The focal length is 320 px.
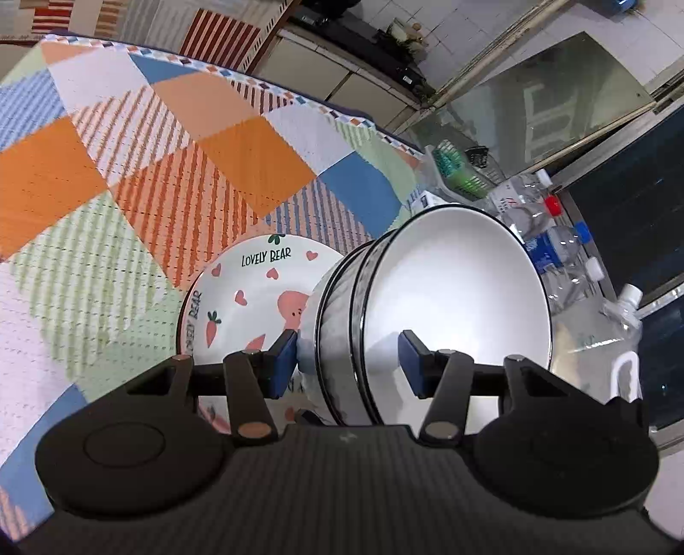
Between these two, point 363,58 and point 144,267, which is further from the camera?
point 363,58

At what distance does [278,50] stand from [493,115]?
814mm

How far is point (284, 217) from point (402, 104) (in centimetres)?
122.3

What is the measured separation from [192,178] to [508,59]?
120.2 cm

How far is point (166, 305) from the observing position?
234 millimetres

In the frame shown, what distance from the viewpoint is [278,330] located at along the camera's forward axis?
26.3 cm

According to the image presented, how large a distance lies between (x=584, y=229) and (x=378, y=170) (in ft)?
1.12

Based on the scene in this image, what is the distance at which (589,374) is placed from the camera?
311 millimetres

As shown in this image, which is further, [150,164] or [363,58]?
[363,58]

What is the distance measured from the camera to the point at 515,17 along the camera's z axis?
92.1 cm

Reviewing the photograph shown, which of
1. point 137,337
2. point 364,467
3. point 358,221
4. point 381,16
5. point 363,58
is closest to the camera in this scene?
point 364,467

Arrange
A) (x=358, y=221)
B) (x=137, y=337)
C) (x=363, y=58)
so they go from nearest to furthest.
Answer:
(x=137, y=337) → (x=358, y=221) → (x=363, y=58)

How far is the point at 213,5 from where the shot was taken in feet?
2.42

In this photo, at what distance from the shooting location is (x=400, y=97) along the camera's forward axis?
127.9cm

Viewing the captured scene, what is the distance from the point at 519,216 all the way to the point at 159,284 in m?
0.49

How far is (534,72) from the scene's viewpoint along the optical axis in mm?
803

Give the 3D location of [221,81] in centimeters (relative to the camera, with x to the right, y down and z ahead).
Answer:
(-18.3, -26.9, 38.9)

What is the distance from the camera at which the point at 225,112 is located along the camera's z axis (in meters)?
0.37

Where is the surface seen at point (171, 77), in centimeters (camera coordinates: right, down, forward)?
(-23.9, -25.5, 33.3)

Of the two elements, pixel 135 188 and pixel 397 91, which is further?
pixel 397 91

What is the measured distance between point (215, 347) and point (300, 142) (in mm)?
317

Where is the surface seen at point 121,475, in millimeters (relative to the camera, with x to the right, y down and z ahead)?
(-42, 40, 38)

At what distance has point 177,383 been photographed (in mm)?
75
